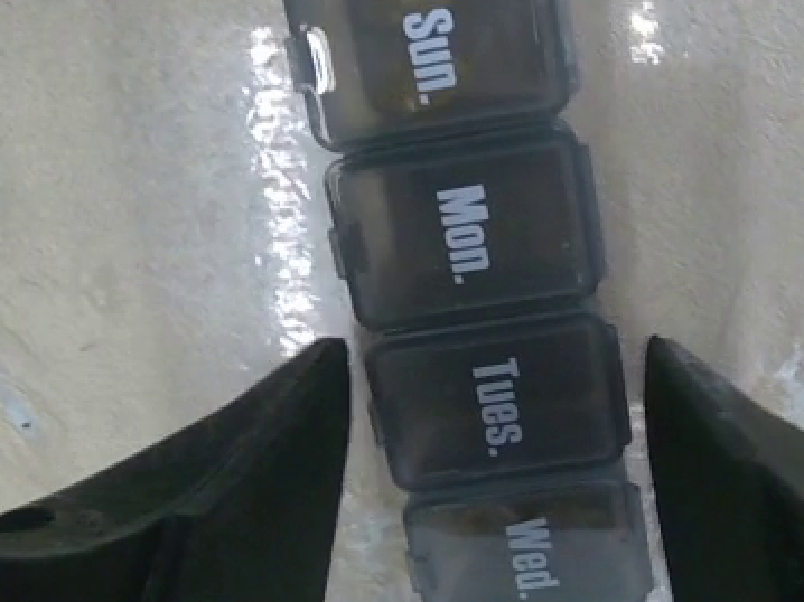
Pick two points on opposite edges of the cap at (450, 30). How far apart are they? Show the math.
True span ~ 3.9 cm
Opposite edges: (293, 57), (563, 11)
Span in the image = sqrt((563 - 293)**2 + (57 - 11)**2) = 274 px
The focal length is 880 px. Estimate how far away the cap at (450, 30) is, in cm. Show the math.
Depth = focal length * true span / span in the image = 880 * 3.9 / 274 = 12.5 cm
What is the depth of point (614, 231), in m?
0.154
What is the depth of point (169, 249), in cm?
15.8
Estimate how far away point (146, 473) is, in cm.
8.7
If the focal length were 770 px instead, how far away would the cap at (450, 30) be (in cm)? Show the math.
Depth = focal length * true span / span in the image = 770 * 3.9 / 274 = 11.0 cm
